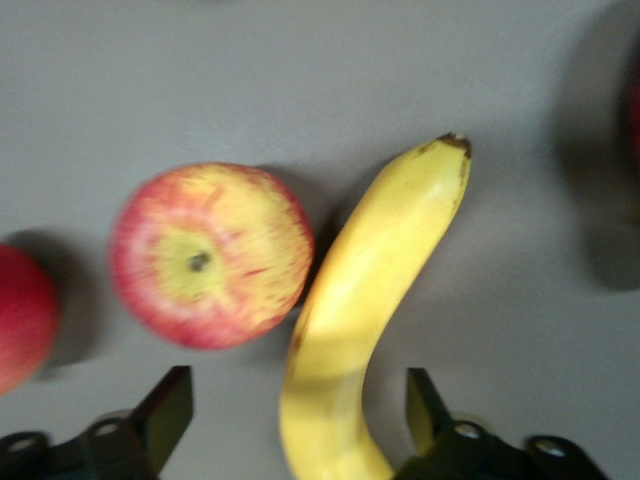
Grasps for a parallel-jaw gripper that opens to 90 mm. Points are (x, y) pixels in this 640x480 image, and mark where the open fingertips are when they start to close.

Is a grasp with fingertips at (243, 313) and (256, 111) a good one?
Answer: No

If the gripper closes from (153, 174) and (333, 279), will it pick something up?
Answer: Yes

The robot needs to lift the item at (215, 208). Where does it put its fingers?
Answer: [[179, 147], [277, 343]]

